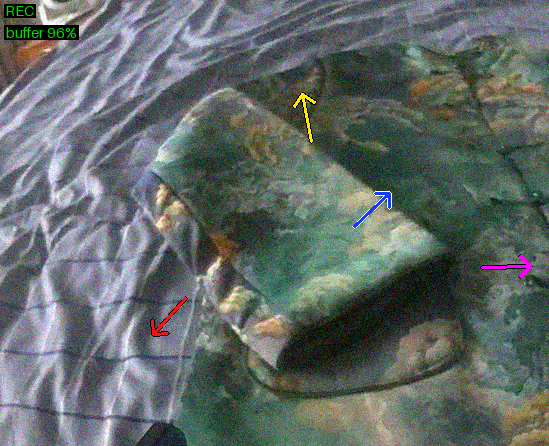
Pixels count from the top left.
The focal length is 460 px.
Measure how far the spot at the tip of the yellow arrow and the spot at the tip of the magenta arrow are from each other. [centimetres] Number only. 35.5
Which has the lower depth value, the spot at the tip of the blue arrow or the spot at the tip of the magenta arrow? spot at the tip of the magenta arrow
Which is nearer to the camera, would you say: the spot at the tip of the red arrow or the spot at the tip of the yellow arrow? spot at the tip of the red arrow
